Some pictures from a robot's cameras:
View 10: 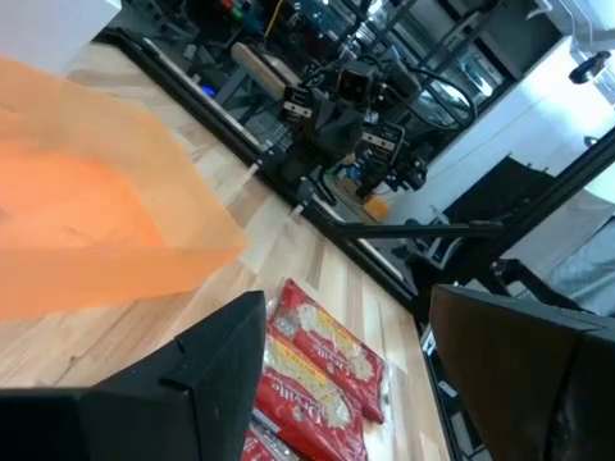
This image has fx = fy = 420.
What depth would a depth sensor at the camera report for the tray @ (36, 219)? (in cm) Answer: Approximately 33 cm.
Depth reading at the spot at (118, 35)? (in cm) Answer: Approximately 78 cm.
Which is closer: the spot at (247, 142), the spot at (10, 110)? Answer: The spot at (10, 110).
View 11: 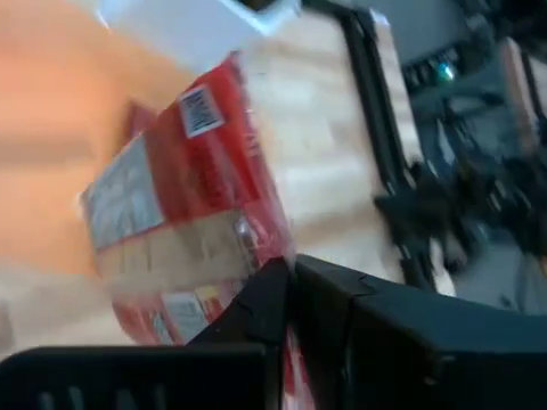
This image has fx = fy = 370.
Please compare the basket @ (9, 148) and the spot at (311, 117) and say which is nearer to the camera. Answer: The basket @ (9, 148).
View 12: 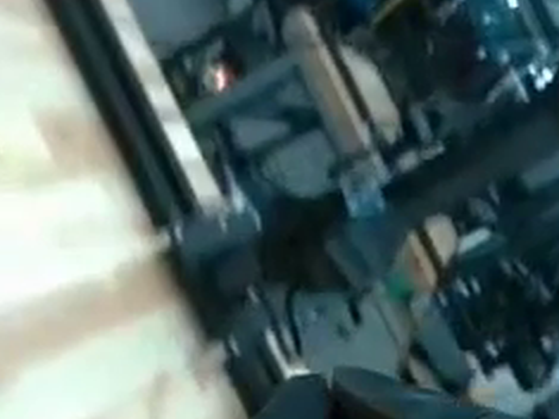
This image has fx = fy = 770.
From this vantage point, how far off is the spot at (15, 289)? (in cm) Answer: Approximately 52 cm.
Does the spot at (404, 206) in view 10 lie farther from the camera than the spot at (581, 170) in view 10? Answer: Yes.
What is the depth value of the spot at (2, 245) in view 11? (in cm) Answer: Approximately 27 cm.
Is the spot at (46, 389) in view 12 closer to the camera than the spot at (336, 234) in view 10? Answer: Yes.
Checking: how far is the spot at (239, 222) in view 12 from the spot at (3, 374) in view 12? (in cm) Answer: Approximately 35 cm.
